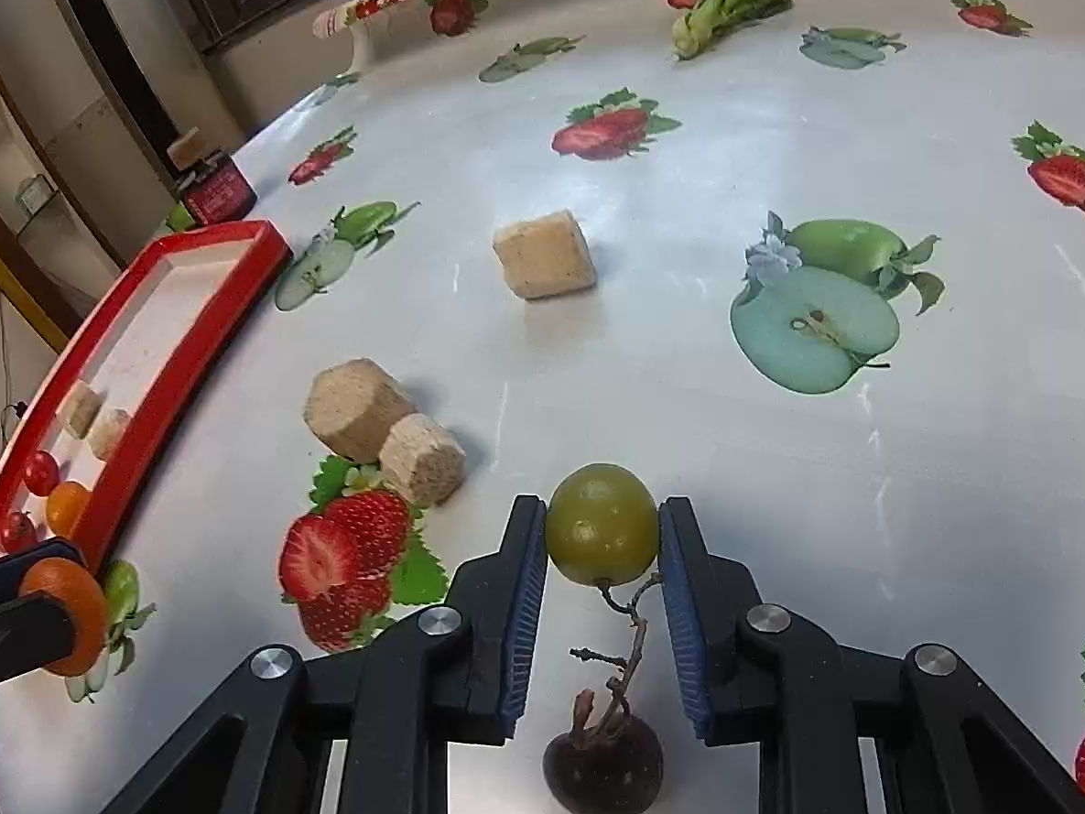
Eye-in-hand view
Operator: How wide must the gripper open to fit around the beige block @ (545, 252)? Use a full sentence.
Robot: Edge to edge, the beige block @ (545, 252) spans 33mm.
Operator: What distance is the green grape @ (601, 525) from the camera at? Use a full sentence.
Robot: Relative to the camera, the green grape @ (601, 525) sits at a depth of 111mm.
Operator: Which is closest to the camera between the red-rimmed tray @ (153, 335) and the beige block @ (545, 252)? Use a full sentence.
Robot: Measured from the camera, the closer of the red-rimmed tray @ (153, 335) and the beige block @ (545, 252) is the beige block.
